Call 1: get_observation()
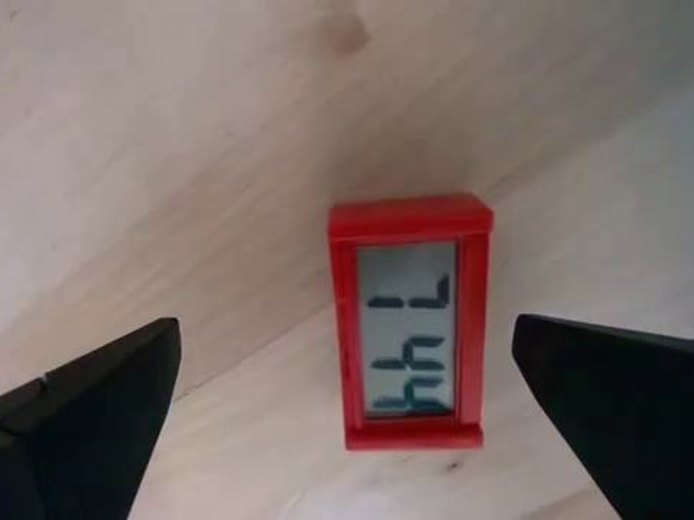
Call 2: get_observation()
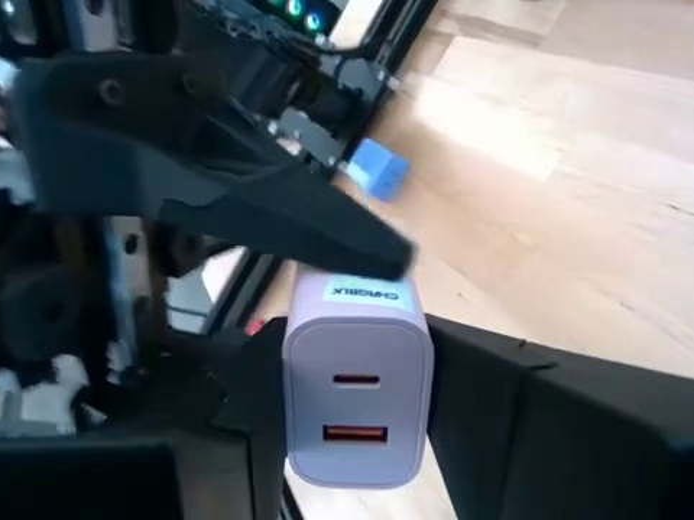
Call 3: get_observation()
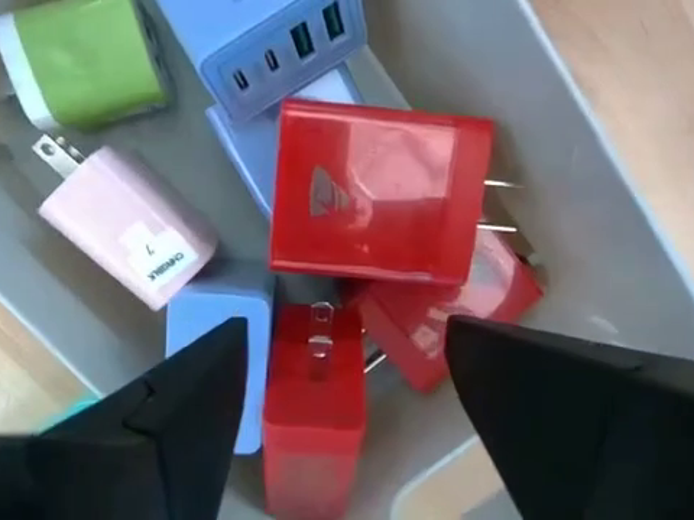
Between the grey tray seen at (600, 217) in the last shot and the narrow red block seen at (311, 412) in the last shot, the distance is 92 mm.
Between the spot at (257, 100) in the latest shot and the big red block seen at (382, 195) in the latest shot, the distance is 44 mm.
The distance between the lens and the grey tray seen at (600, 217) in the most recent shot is 127 mm.
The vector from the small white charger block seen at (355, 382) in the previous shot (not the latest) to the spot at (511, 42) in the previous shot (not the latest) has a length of 432 mm.
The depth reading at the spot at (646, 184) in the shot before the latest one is 316 mm.
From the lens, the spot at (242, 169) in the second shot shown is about 102 mm away.
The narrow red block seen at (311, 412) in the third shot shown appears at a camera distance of 125 mm.
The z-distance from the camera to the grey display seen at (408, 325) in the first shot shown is 113 mm.
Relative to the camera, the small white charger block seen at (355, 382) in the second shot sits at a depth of 86 mm.
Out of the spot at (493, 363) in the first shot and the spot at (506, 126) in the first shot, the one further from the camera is the spot at (493, 363) in the first shot.
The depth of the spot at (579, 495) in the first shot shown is 147 mm.
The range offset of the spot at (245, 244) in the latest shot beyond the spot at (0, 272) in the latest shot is 62 mm.
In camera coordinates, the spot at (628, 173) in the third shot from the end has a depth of 111 mm.
